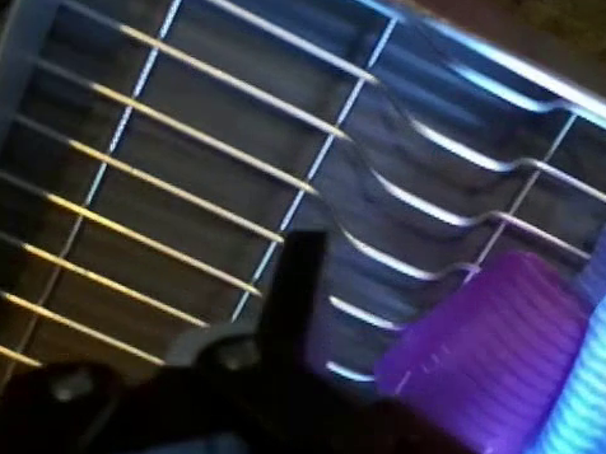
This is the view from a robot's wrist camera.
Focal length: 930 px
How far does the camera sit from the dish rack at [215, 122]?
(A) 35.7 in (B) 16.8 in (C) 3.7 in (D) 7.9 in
B

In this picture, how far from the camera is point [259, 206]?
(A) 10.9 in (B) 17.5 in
B

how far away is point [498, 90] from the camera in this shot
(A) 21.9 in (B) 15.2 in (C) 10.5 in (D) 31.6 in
B

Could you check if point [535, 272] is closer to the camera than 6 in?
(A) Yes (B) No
B

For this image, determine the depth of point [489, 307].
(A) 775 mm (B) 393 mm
B

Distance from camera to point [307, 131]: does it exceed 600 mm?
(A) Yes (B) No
B

